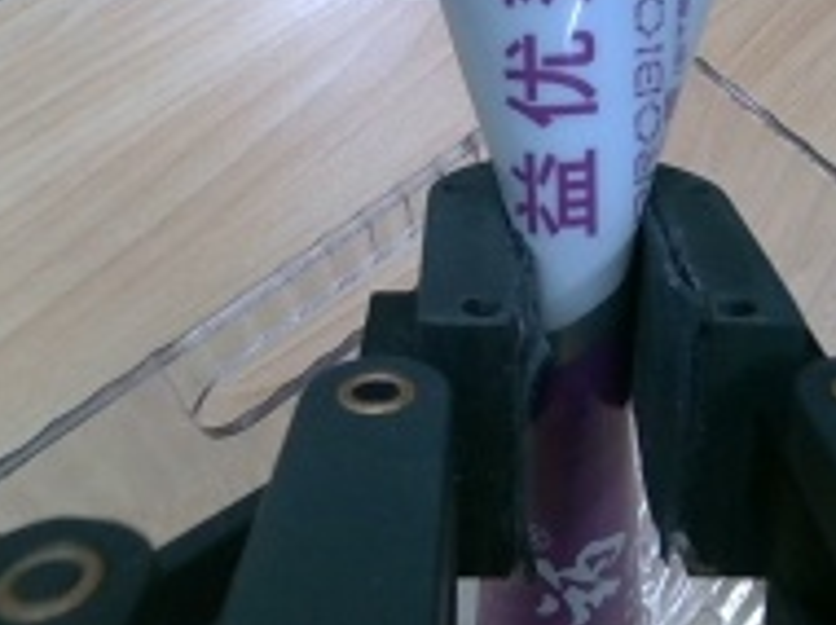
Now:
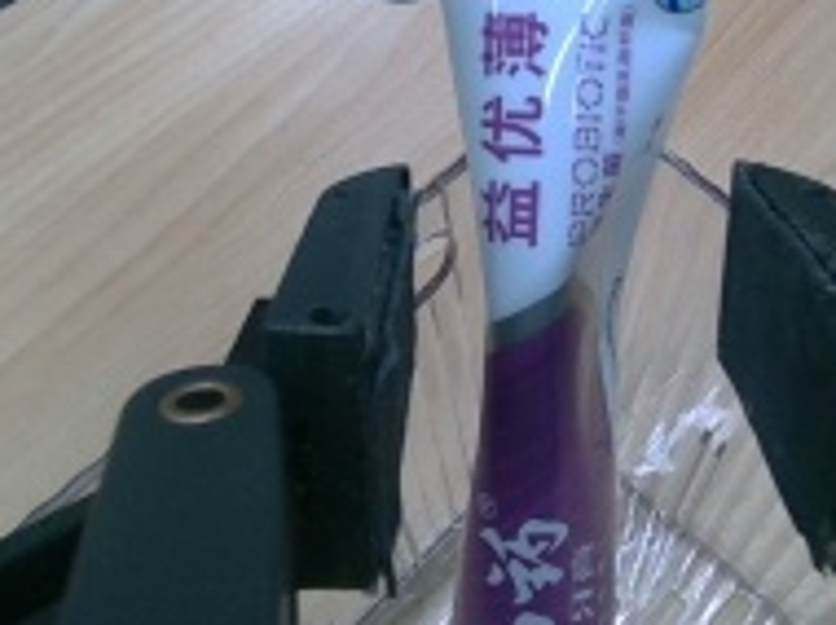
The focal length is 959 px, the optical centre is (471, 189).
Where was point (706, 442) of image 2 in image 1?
hidden
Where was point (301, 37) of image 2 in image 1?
[322, 26]
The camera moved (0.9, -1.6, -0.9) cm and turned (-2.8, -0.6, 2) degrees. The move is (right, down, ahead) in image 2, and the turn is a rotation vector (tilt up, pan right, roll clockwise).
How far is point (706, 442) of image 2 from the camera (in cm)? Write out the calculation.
Match in image 1: hidden, so can't triangulate
Estimated depth ≈ 19.2 cm
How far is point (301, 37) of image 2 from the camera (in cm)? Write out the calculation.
Match in image 1: (322, 26)
Lens distortion: small
Without the rotation = (322, 26) rotated by (2.8, 0.6, -2) degrees = (324, -17)
Shift in y = -17 - 37 = -54 px
Pixels from centre = -17 - 189 = -206 px
Depth = (focal length · move down - pixels from centre · move ahead) / shift = (959 · (-1.6) - (-206) · (-0.9)) / (-54) = (-1534.4 - 185.4) / (-54) = -1719.8 / (-54) = 31.8 cm
